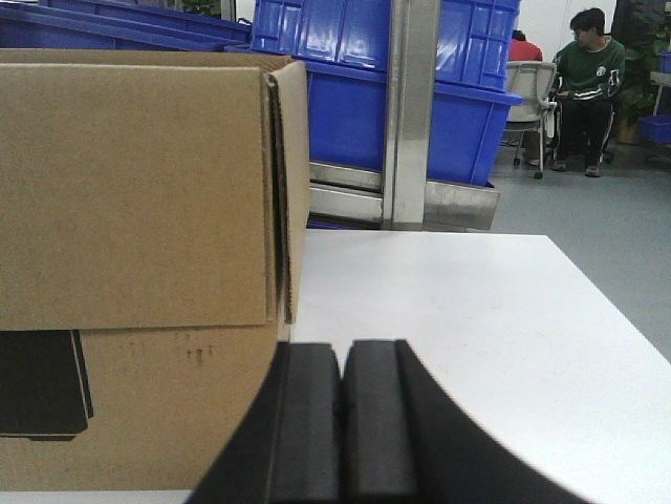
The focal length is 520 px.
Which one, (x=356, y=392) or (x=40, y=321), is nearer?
(x=356, y=392)

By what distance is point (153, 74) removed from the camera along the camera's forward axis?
0.788 ft

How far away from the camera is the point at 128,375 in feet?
0.98

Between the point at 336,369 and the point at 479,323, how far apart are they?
46.5 cm

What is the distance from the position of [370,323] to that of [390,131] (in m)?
0.33

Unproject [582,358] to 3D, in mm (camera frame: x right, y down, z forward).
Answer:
(225, 115, 485)

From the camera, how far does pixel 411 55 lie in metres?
0.73

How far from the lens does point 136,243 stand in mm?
266

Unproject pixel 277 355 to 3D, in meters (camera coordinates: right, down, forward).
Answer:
(-0.012, 0.025, 0.105)

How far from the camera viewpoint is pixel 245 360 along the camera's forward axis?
30.1cm

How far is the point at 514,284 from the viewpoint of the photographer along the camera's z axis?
62.3cm

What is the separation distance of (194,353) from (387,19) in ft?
2.03

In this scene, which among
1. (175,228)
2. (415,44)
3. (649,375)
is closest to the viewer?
(175,228)

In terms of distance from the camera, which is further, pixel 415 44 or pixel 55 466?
pixel 415 44

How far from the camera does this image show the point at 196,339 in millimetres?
293

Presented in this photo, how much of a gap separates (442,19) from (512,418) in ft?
1.98

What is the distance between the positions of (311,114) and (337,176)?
0.336 ft

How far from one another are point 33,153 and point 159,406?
0.16 meters

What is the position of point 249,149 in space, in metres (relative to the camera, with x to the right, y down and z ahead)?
(-0.042, -0.040, 0.254)

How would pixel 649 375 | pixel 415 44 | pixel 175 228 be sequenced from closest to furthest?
pixel 175 228 → pixel 649 375 → pixel 415 44

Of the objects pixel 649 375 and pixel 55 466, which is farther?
pixel 649 375

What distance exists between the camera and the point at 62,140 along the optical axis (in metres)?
0.25

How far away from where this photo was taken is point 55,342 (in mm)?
286
